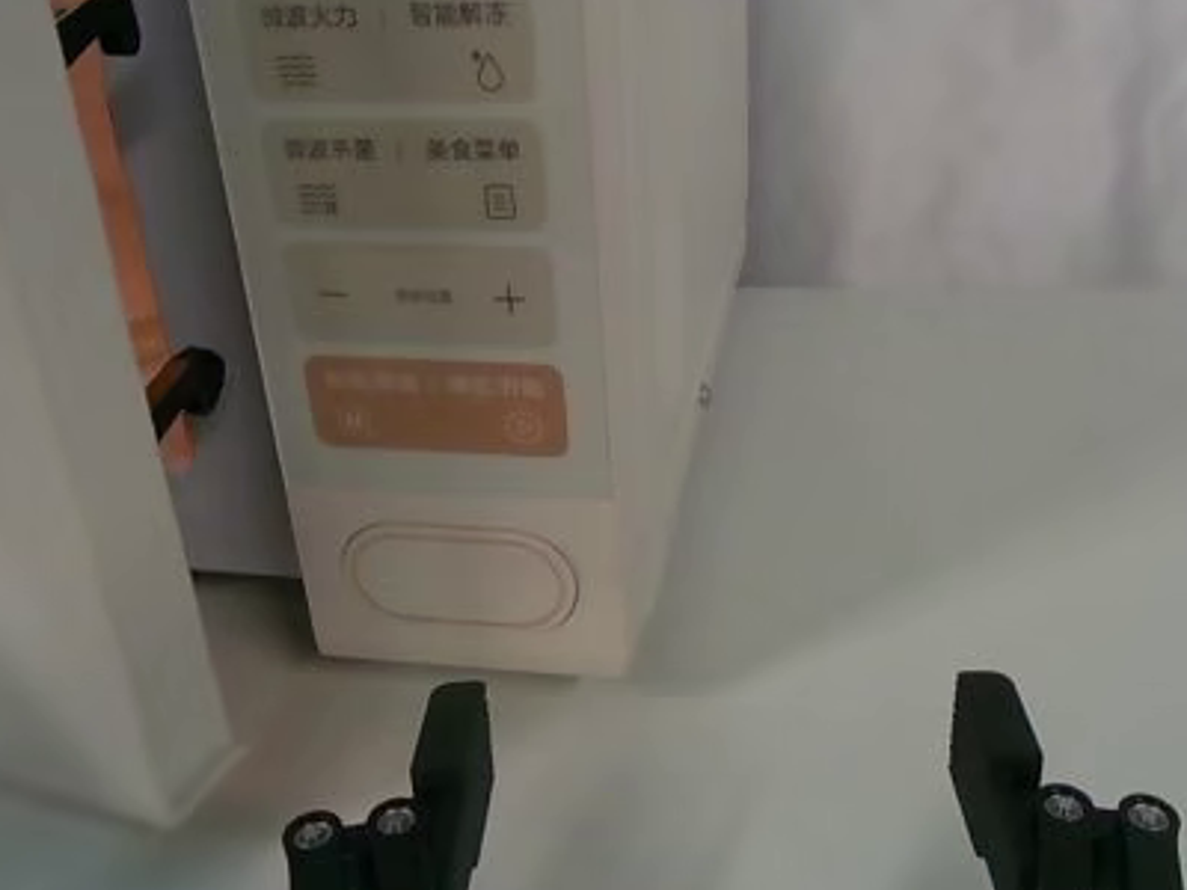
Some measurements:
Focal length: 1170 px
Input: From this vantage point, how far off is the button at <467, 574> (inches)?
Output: 10.8 in
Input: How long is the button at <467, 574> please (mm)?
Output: 55 mm
